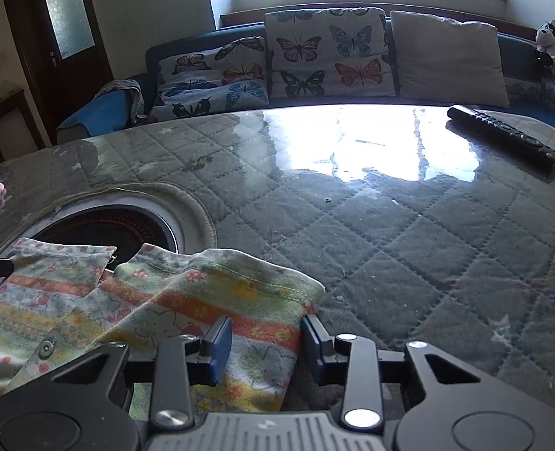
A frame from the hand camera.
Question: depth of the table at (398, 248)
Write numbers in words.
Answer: twenty-one centimetres

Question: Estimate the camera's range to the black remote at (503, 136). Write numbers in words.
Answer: thirty-one centimetres

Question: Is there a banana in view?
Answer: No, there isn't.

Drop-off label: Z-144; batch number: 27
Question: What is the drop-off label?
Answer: The drop-off label is Z-144.

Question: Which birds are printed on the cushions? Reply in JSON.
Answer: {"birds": null, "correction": "The cushions are printed with butterflies, not birds."}

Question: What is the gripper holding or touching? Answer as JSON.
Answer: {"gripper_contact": "patterned cloth"}

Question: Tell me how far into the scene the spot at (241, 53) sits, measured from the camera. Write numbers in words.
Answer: one hundred fifty centimetres

